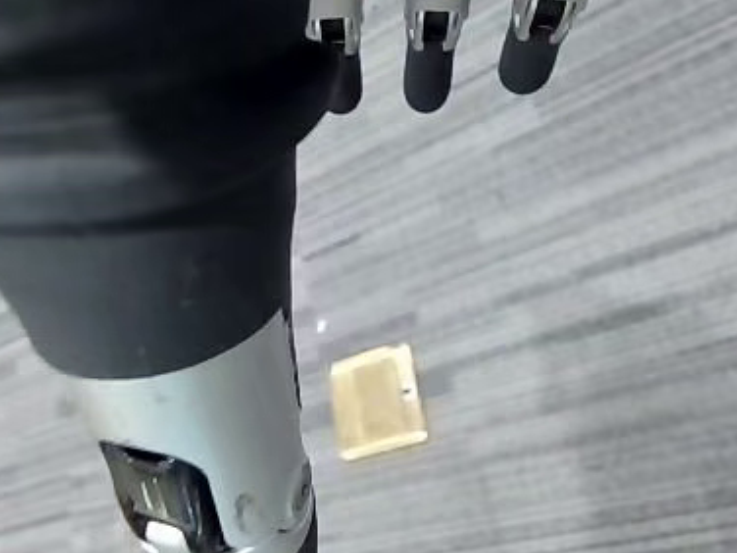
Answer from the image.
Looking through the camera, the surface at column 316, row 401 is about 716 millimetres away.
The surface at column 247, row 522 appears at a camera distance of 81 millimetres.
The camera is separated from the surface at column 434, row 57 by 185 millimetres.
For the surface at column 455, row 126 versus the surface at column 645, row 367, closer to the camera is the surface at column 645, row 367.
